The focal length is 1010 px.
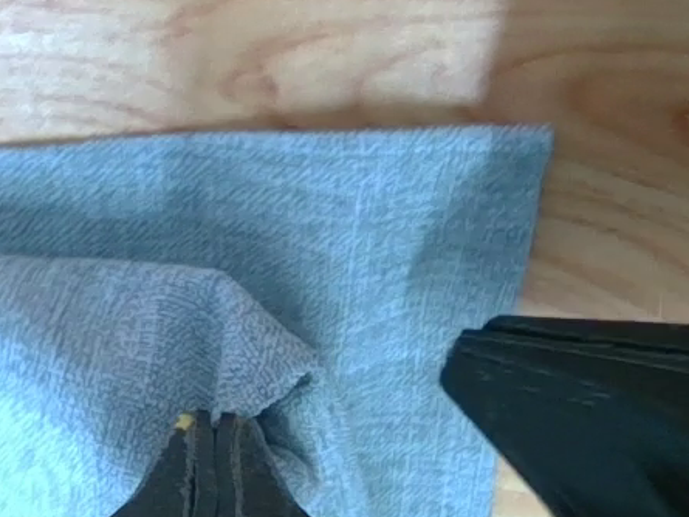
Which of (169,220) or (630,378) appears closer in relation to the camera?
(630,378)

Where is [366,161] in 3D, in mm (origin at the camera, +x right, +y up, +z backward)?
(3, 16, -171)

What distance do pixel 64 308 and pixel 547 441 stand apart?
3.26 inches

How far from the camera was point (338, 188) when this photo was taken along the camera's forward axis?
0.173 meters

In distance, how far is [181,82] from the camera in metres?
0.166

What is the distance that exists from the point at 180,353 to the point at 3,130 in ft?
0.159

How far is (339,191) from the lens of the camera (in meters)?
0.173

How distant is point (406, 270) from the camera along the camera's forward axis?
18.3 cm

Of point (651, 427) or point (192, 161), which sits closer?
point (651, 427)

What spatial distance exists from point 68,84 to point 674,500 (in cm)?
11.2

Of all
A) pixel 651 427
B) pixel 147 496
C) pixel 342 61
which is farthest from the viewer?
pixel 342 61

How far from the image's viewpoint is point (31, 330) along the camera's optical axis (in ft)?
0.551

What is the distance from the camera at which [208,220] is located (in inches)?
6.96

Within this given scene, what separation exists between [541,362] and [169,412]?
0.062 metres

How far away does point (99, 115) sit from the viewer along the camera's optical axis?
0.549 feet

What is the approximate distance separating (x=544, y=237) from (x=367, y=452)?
0.054 metres

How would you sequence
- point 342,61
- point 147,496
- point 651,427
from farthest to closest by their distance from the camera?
1. point 342,61
2. point 651,427
3. point 147,496

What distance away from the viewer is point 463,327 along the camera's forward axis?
0.627ft

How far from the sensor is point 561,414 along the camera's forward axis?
0.154 m

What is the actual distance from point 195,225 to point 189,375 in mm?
27

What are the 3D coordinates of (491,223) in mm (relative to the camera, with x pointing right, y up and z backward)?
(25, 6, -181)

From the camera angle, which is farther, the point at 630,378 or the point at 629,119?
the point at 629,119

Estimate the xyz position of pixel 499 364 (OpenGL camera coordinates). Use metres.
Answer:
(0.024, -0.017, -0.162)
